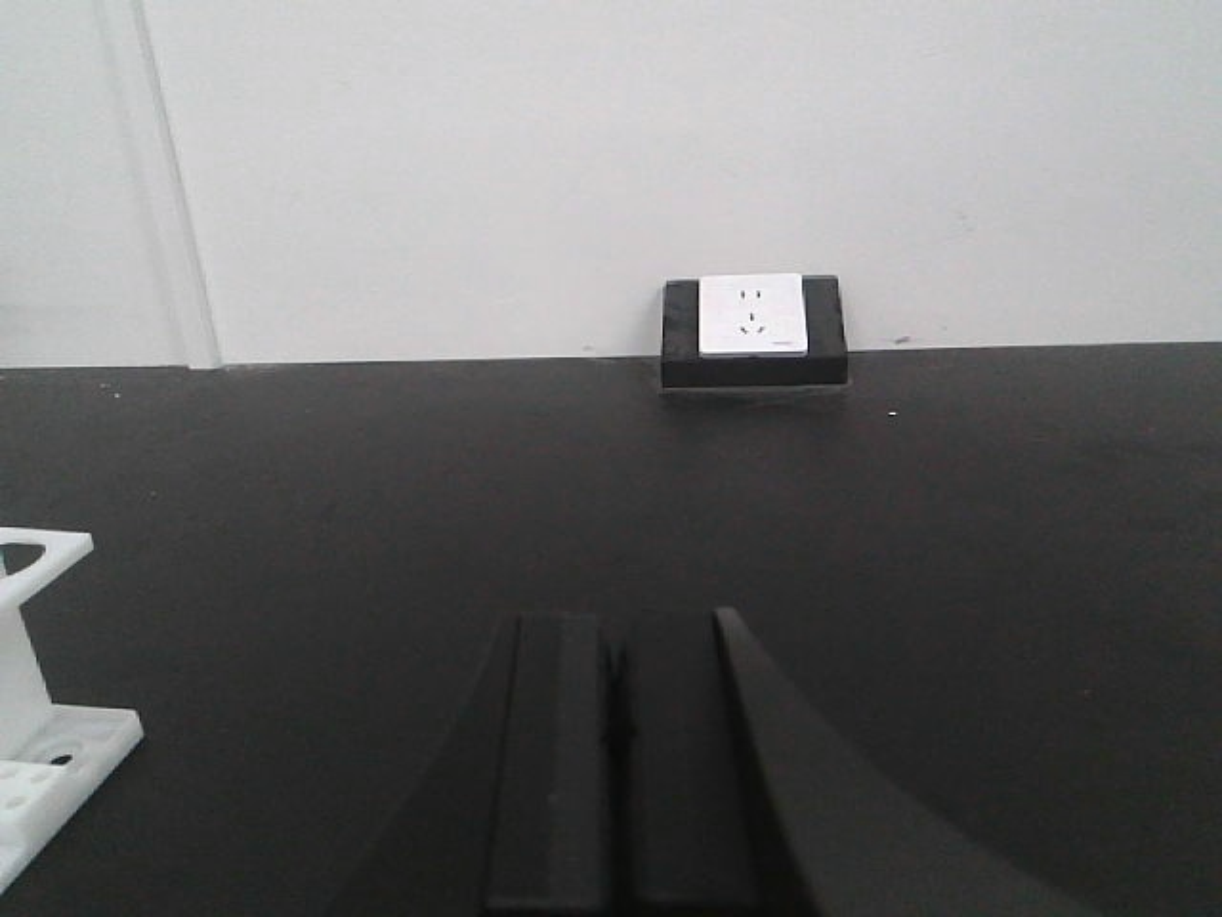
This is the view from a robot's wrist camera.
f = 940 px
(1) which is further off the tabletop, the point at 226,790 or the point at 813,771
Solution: point at 813,771
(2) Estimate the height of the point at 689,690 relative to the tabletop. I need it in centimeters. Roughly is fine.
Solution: 19
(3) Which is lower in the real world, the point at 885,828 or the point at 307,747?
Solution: point at 307,747
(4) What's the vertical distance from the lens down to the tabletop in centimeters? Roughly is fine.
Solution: 26
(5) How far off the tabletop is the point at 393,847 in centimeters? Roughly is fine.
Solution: 20
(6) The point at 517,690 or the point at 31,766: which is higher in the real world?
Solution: point at 517,690
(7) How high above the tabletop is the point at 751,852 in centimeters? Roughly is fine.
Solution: 19
